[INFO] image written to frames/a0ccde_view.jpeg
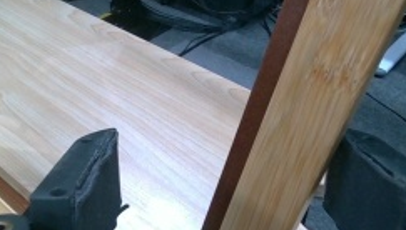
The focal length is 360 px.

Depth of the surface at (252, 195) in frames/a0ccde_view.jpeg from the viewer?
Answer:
The depth is 98 millimeters.
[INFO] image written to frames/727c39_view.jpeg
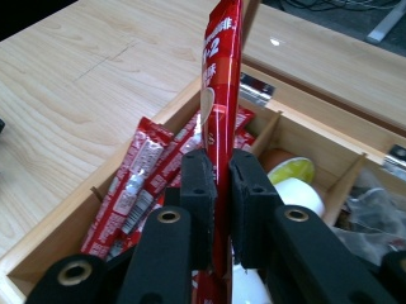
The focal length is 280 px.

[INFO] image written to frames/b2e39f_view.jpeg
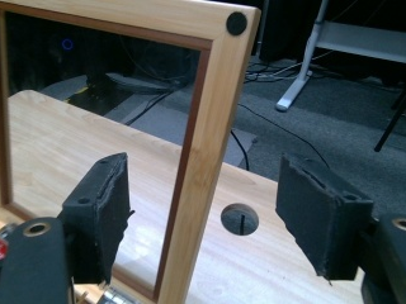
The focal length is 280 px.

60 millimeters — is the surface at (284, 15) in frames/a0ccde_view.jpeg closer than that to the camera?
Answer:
No
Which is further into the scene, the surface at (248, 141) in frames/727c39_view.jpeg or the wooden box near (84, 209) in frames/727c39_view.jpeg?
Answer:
The surface at (248, 141) in frames/727c39_view.jpeg is deeper.
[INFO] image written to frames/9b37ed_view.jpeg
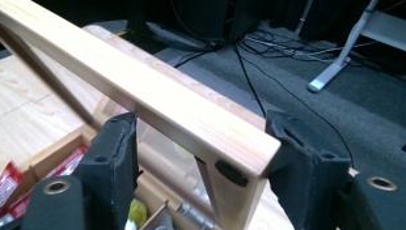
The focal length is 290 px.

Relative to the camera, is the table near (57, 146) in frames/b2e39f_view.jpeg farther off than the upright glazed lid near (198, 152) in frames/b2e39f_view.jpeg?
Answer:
Yes
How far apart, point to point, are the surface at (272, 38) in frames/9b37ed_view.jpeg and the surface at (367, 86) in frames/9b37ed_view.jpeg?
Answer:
Approximately 679 millimeters.
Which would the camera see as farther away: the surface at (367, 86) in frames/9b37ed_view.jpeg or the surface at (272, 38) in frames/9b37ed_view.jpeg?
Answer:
I think the surface at (272, 38) in frames/9b37ed_view.jpeg.
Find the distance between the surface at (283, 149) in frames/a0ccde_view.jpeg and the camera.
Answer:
Maybe 90 millimeters.
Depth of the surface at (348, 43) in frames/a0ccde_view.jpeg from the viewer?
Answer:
About 77 millimeters from the camera.
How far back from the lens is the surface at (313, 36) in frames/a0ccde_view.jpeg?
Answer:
I'd say 83 millimeters.
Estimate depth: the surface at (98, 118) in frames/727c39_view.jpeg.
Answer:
Roughly 313 millimeters from the viewpoint.
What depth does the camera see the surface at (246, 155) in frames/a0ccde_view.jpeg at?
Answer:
It's roughly 97 millimeters from the lens.
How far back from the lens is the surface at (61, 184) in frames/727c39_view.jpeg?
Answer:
The depth is 266 millimeters.
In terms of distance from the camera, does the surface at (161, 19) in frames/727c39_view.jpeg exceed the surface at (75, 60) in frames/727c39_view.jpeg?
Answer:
Yes
